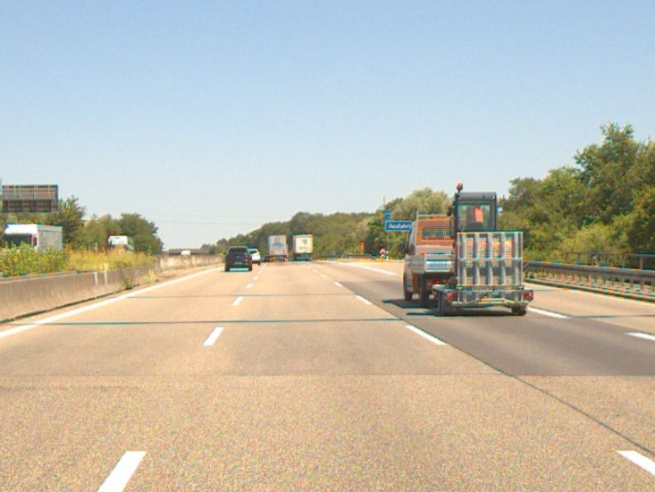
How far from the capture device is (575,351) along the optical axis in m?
21.4

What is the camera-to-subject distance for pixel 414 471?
10.1 meters

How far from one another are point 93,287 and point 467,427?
34761 mm

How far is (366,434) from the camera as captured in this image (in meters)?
12.0

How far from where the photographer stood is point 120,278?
55.6 m

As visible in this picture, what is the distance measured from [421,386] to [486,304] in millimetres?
15933

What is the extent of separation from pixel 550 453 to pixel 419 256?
30740 mm

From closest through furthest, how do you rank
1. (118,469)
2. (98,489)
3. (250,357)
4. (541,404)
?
(98,489), (118,469), (541,404), (250,357)

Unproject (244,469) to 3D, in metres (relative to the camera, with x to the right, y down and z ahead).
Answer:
(-0.60, 1.51, 10.30)

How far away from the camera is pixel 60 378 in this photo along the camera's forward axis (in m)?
17.2

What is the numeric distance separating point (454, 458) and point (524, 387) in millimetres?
5660

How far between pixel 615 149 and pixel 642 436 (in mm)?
66549

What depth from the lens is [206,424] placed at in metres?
12.7

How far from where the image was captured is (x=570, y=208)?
7954cm

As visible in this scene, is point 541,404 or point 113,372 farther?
point 113,372

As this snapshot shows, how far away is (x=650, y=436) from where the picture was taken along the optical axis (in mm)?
12003

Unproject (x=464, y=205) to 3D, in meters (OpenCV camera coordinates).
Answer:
(3.11, -0.89, 32.86)

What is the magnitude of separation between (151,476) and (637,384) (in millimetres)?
8152

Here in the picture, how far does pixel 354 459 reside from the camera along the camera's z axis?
10585mm

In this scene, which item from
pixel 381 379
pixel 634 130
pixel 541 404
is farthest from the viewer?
pixel 634 130

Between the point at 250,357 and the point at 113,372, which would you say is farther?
the point at 250,357

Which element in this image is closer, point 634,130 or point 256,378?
point 256,378

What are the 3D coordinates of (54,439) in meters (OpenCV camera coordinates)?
(-2.22, 1.50, 11.75)
